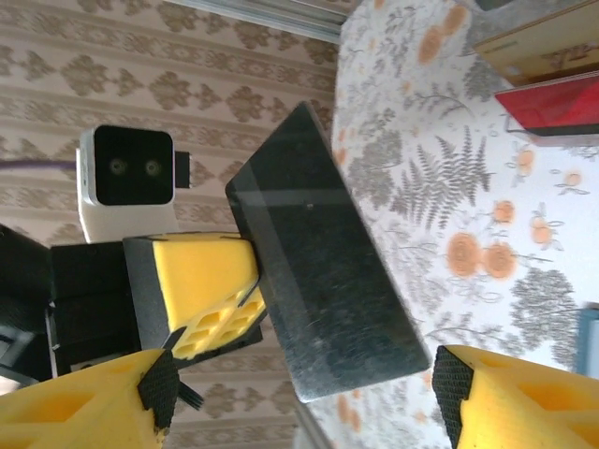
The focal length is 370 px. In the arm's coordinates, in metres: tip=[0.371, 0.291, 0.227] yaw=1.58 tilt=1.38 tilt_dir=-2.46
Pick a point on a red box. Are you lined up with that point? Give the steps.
Red box: at (552, 107)
Where the gripper would land if it went straight down: (381, 363)
Gap right in the image ≈ -0.022 m, after correcting for the viewing angle (in raw pixels, the point is right of the landing spot)
Gap up in the image ≈ 0.149 m
Image right, in the arm's axes = (cos(yaw), sin(yaw)) = (cos(1.58), sin(1.58)) = (-0.009, 1.000)
Image up, in the arm's axes = (-sin(yaw), cos(yaw)) = (-1.000, -0.009)
Move = gap right · image right + gap up · image up = -0.022 · (-0.009, 1.000) + 0.149 · (-1.000, -0.009) = (-0.149, -0.023) m
Target = tip + move = (0.371, 0.291) + (-0.149, -0.023) = (0.222, 0.268) m
Length of the move = √((-0.149)² + (-0.023)²) = 0.151 m
Lined up (within 0.02 m)? 0.151 ≥ 0.02, so no
